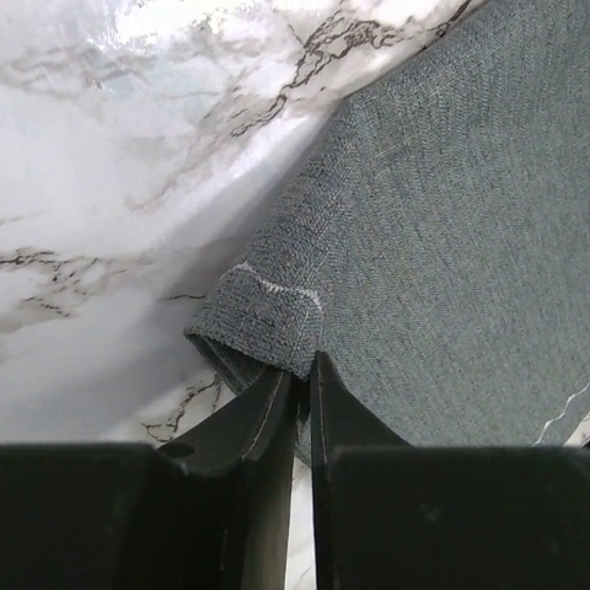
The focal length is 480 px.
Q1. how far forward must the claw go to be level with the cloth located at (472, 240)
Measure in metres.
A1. 0.070m.

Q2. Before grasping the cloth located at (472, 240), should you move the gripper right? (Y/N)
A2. Y.

